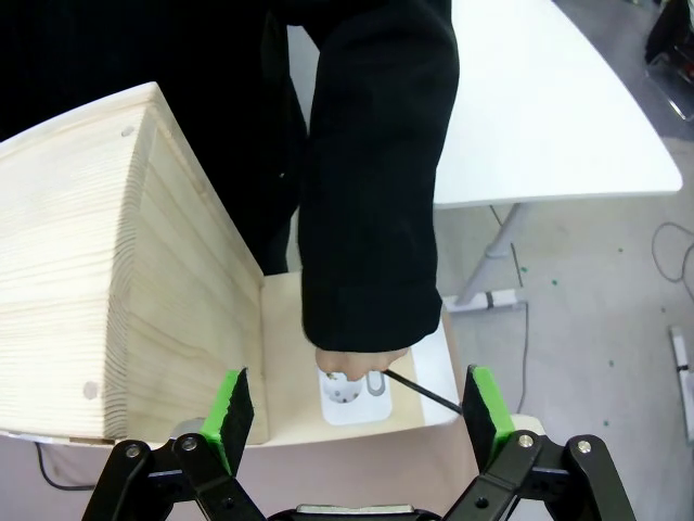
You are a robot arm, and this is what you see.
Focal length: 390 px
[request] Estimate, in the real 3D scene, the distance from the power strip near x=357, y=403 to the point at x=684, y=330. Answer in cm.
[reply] The distance is about 180.7cm.
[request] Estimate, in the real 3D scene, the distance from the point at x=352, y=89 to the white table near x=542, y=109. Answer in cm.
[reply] The distance is about 60.1cm.
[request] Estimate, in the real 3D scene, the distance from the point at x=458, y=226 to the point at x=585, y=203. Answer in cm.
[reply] The distance is about 66.5cm.
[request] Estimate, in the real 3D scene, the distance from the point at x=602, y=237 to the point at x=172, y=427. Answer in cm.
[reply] The distance is about 184.0cm.
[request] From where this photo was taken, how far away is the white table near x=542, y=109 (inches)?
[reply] 26.0in.
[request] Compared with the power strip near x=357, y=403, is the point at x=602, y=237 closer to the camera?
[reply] No.
